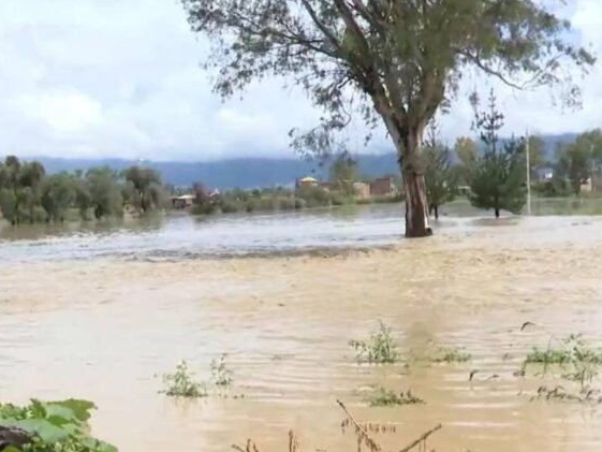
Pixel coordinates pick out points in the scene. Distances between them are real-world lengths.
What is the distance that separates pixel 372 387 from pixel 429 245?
1708 cm

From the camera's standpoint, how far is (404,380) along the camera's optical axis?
266 inches

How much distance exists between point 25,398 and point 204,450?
2052 millimetres

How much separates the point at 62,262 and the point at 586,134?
5967cm

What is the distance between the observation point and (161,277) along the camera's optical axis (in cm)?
1703

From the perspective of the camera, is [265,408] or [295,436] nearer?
[295,436]

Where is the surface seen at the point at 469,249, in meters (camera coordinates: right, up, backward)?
(3.58, -0.50, -21.10)

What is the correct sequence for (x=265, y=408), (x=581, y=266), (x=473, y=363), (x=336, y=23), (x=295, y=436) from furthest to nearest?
(x=336, y=23), (x=581, y=266), (x=473, y=363), (x=265, y=408), (x=295, y=436)

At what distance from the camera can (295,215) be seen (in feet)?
201

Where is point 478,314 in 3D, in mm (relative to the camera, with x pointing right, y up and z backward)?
(1880, -936, -10555)

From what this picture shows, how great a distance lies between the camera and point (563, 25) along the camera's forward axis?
83.7 ft

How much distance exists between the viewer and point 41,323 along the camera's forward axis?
10.9 meters

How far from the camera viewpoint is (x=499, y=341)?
27.8 feet

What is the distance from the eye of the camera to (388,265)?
17.8 meters

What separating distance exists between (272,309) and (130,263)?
9795 mm

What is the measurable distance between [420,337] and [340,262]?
9999mm

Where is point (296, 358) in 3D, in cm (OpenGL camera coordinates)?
(-4, -107, -797)

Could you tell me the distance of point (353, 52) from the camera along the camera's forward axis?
2506 cm

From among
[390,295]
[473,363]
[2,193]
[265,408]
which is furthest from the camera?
[2,193]

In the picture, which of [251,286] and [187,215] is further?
[187,215]

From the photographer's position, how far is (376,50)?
24.8m

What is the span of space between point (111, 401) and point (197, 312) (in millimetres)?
5241
